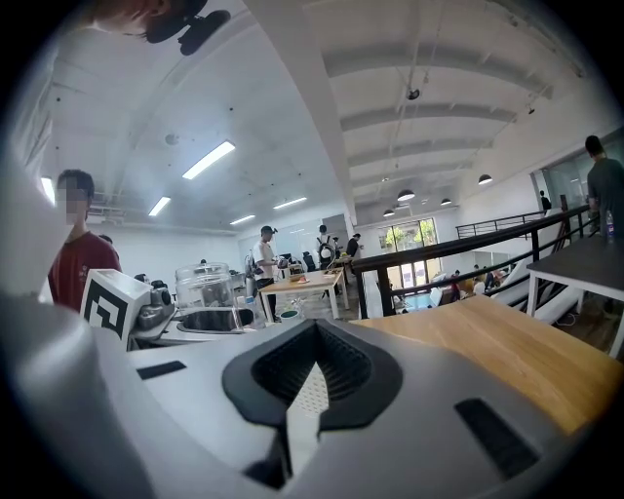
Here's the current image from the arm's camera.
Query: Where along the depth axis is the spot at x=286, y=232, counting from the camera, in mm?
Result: about 5633 mm
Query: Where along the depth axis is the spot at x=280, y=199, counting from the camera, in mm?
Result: about 5615 mm
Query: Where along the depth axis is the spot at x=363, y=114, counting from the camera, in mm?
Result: about 2329 mm
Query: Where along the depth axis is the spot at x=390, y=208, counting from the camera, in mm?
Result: about 5570 mm
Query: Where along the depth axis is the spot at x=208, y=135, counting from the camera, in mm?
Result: about 2001 mm
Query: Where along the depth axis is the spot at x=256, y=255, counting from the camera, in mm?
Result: about 2157 mm
